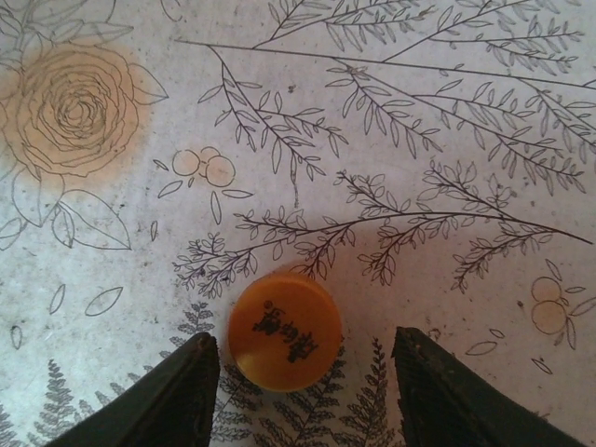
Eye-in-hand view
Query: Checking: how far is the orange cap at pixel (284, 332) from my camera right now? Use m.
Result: 0.091 meters
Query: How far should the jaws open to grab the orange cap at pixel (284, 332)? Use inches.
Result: 1.1 inches
